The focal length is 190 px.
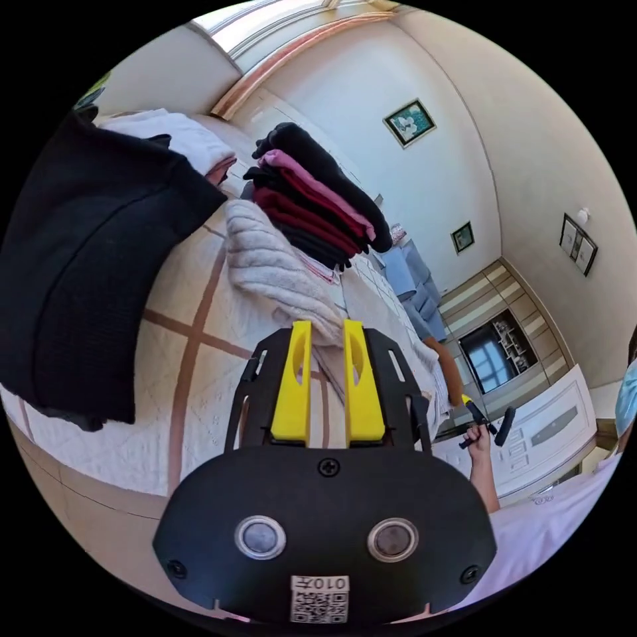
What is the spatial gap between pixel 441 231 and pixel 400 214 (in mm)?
984

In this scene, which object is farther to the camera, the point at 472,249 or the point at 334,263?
the point at 472,249

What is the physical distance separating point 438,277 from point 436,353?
3616 millimetres

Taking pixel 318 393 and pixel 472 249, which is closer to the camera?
pixel 318 393

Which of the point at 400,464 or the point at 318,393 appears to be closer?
the point at 400,464

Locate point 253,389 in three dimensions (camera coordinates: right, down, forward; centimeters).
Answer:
(-2.9, 2.9, 7.7)

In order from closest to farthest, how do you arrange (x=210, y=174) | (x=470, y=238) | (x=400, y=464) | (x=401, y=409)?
(x=400, y=464), (x=401, y=409), (x=210, y=174), (x=470, y=238)

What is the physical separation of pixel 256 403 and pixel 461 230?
4184 millimetres

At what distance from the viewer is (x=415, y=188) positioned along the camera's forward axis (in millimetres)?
2084

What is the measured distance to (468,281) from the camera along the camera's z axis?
375.1 cm

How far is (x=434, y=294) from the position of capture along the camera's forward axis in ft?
11.738

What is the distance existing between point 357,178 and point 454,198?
5.857ft

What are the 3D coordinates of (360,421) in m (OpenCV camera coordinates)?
(0.016, 0.037, 0.066)

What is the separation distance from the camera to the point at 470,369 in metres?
3.230

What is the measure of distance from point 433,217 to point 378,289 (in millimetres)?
2621

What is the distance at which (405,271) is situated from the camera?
242.4 cm

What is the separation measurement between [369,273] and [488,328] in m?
4.160

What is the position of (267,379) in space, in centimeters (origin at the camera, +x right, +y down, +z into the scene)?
(-2.4, 2.5, 8.2)

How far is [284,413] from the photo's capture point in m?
0.069

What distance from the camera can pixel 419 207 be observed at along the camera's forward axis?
233.3 centimetres

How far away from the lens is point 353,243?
0.483 metres

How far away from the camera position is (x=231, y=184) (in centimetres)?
43.5

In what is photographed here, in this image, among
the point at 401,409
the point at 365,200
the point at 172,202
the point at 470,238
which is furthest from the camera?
the point at 470,238
